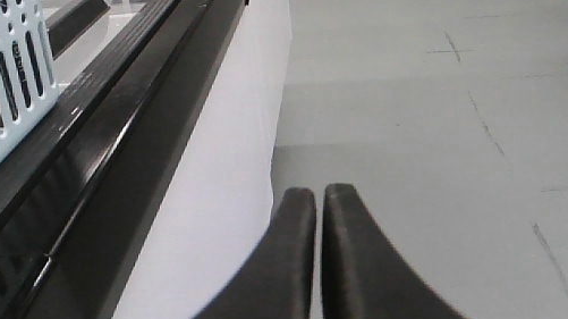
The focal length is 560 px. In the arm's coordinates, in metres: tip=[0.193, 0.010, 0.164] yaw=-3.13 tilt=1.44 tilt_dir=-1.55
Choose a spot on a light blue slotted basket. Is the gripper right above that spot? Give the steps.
Light blue slotted basket: at (5, 28)
Where the gripper would land: below the picture
Gap right in the picture ≈ -0.184 m
Gap up in the picture ≈ 0.218 m
Picture right, in the arm's axes = (cos(yaw), sin(yaw)) = (cos(-3.13), sin(-3.13)) = (-1.000, -0.012)
Picture up, in the arm's axes = (-sin(yaw), cos(yaw)) = (0.012, -1.000)
Move = gap right · picture right + gap up · picture up = -0.184 · (-1.000, -0.012) + 0.218 · (0.012, -1.000) = (0.187, -0.216) m
Goal = tip + move = (0.193, 0.010) + (0.187, -0.216) = (0.380, -0.206) m
Length of the move = √(0.187² + (-0.216)²) = 0.286 m
Lined up (within 0.02 m)? 0.286 ≥ 0.02, so no
